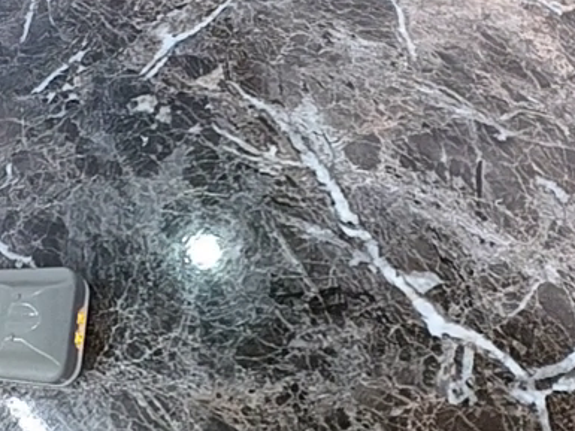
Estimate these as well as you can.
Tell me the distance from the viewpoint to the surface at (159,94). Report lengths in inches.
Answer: Maybe 9.7 inches.
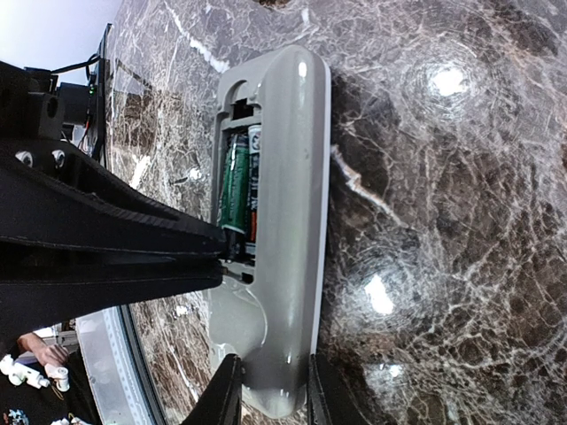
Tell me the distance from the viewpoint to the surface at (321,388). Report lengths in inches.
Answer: Maybe 2.8 inches.
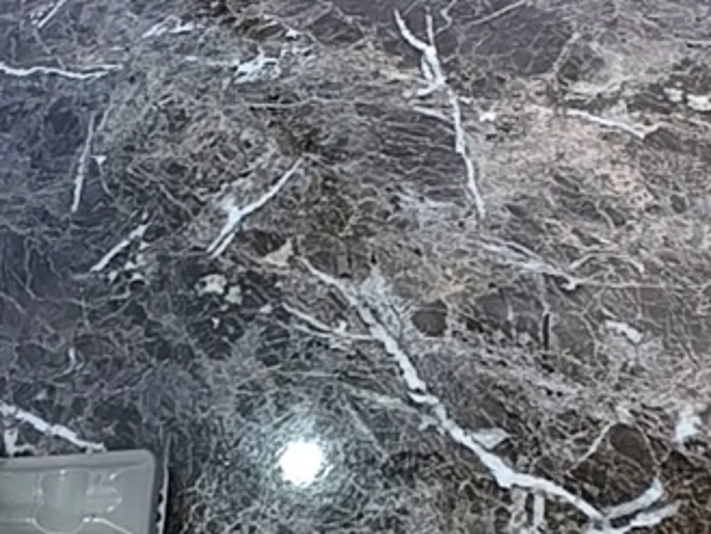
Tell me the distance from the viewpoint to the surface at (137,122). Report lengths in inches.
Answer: Maybe 17.8 inches.
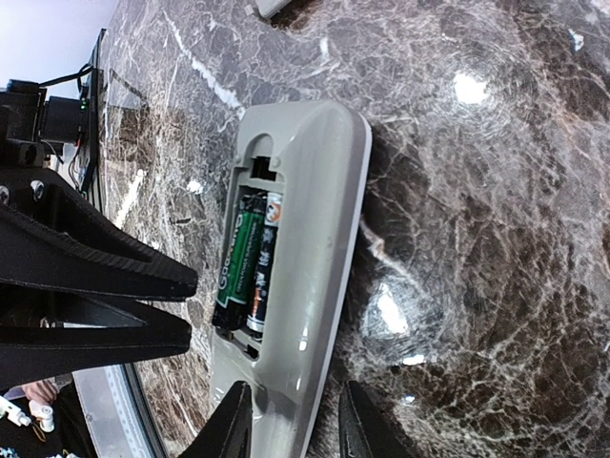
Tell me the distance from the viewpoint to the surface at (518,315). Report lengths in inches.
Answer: Maybe 2.5 inches.
